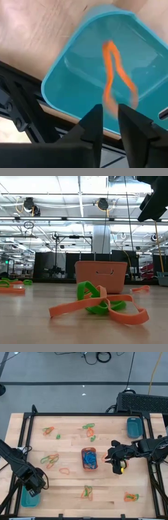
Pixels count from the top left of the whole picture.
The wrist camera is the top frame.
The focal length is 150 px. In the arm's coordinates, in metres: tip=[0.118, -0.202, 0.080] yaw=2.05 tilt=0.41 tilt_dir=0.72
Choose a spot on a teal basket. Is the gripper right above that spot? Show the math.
Teal basket: pixel (131, 80)
Spot straight below the gripper: (96, 52)
Gap right in the picture ≈ 0.047 m
Gap up in the picture ≈ -0.044 m
Picture right, in the arm's axes = (cos(yaw), sin(yaw)) = (cos(2.05), sin(2.05)) = (-0.461, 0.887)
Picture up, in the arm's axes = (-sin(yaw), cos(yaw)) = (-0.887, -0.461)
Move = gap right × picture right + gap up × picture up = 0.047 × (-0.461, 0.887) + (-0.044) × (-0.887, -0.461) = (0.017, 0.062) m
Goal = tip + move = (0.118, -0.202) + (0.017, 0.062) = (0.135, -0.140) m
Distance to move = √(0.017² + 0.062²) = 0.064 m
Lined up (within 0.02 m)? 0.064 ≥ 0.02, so no
